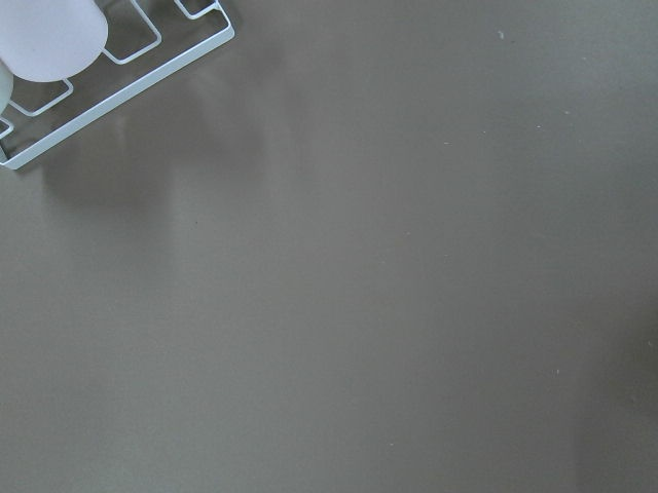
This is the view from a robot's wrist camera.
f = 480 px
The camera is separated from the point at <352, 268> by 375 mm.
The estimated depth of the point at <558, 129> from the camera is 380 mm.
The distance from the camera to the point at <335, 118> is 394 mm.
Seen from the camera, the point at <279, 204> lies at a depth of 386 mm.
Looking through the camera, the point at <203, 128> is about 400 mm away.
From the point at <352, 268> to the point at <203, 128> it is 171 mm.
